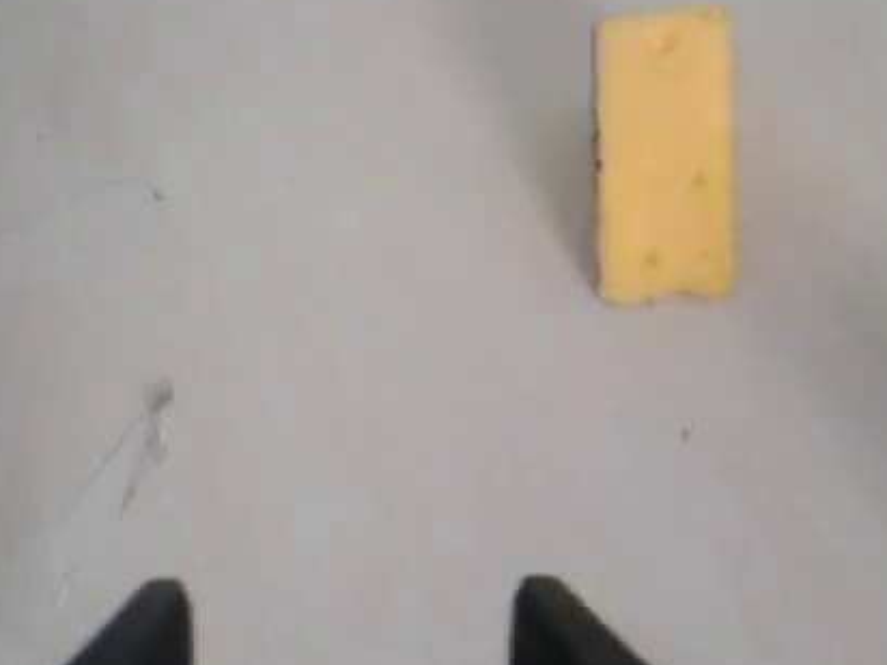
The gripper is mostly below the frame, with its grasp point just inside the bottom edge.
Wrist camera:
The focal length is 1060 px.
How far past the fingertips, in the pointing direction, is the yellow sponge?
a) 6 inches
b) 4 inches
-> a
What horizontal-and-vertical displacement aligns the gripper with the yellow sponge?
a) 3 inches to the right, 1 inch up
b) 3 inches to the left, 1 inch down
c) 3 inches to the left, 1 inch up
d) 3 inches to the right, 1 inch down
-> a
